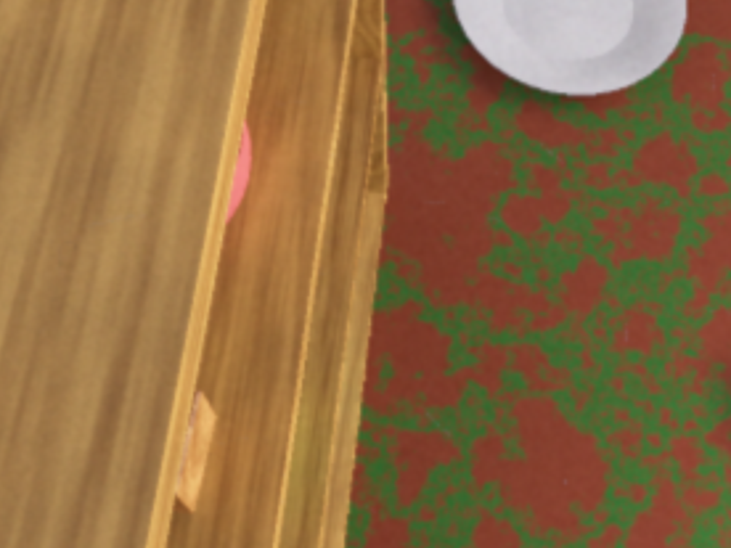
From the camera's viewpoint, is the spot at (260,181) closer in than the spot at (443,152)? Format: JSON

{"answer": true}

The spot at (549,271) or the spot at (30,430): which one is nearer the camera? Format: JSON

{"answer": "spot at (30,430)"}

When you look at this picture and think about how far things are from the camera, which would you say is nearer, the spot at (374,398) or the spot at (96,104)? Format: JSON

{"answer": "spot at (96,104)"}

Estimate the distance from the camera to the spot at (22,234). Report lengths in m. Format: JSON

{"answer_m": 0.248}

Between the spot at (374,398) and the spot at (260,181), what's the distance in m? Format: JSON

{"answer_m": 0.407}

